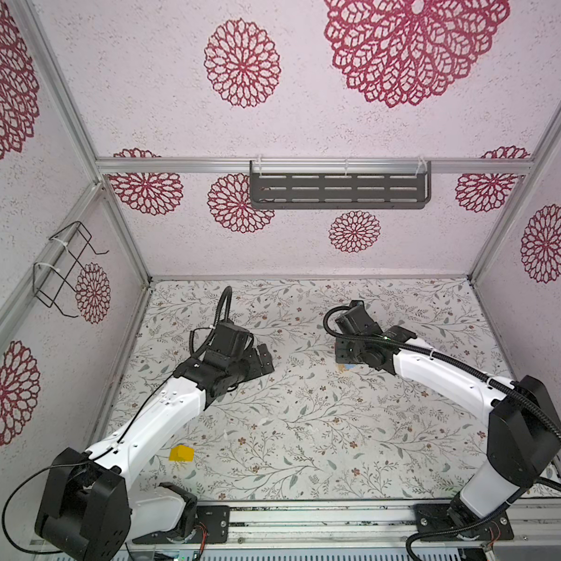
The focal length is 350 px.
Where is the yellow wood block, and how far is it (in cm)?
(181, 453), 84.6 cm
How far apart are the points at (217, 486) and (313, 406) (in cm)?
30.3
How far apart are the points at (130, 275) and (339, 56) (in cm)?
91.0
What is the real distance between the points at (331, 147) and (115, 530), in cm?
92.3
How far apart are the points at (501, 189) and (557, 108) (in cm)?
23.1
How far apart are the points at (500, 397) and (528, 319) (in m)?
0.682
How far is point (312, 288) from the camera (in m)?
1.217
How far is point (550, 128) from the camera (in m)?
0.872
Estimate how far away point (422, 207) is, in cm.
95.9
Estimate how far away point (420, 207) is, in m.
0.960
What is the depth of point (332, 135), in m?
0.904
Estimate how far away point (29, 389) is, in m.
0.742
